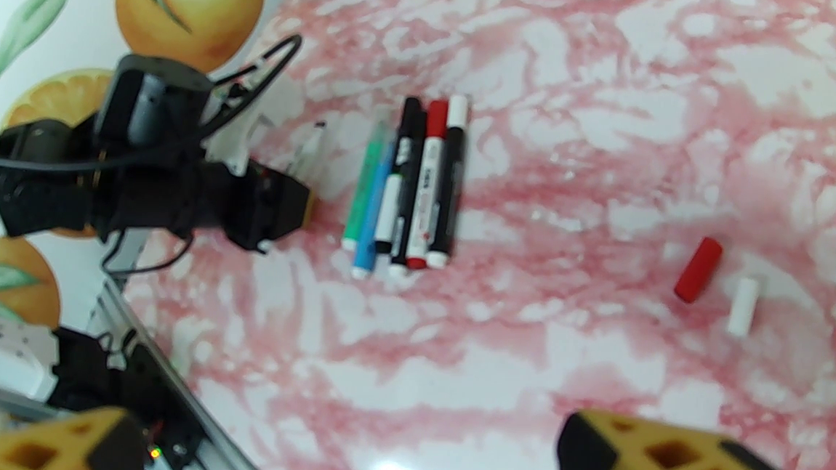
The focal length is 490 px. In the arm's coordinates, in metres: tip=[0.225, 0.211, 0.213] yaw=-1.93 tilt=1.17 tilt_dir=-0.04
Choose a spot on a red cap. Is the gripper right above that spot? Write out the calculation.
Red cap: pixel (436, 123)
Where the gripper would land: (578, 457)
Gap right in the picture ~ -0.057 m
Gap up in the picture ~ 0.268 m
Picture right, in the arm's axes = (cos(yaw), sin(yaw)) = (cos(-1.93), sin(-1.93)) = (-0.352, -0.936)
Picture up, in the arm's axes = (-sin(yaw), cos(yaw)) = (0.936, -0.352)
Move = gap right * picture right + gap up * picture up = -0.057 * (-0.352, -0.936) + 0.268 * (0.936, -0.352) = (0.271, -0.041) m
Goal = tip + move = (0.225, 0.211) + (0.271, -0.041) = (0.496, 0.170) m
Distance to move = sqrt(0.271**2 + (-0.041)**2) = 0.274 m
Lined up (within 0.02 m)? 0.274 >= 0.02, so no
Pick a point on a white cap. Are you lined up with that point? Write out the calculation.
White cap: pixel (459, 102)
Where the gripper would land: (578, 457)
Gap right in the picture ~ -0.034 m
Gap up in the picture ~ 0.281 m
Picture right, in the arm's axes = (cos(yaw), sin(yaw)) = (cos(-1.93), sin(-1.93)) = (-0.352, -0.936)
Picture up, in the arm's axes = (-sin(yaw), cos(yaw)) = (0.936, -0.352)
Move = gap right * picture right + gap up * picture up = -0.034 * (-0.352, -0.936) + 0.281 * (0.936, -0.352) = (0.275, -0.067) m
Goal = tip + move = (0.225, 0.211) + (0.275, -0.067) = (0.500, 0.144) m
Distance to move = sqrt(0.275**2 + (-0.067)**2) = 0.283 m
Lined up (within 0.02 m)? 0.283 >= 0.02, so no
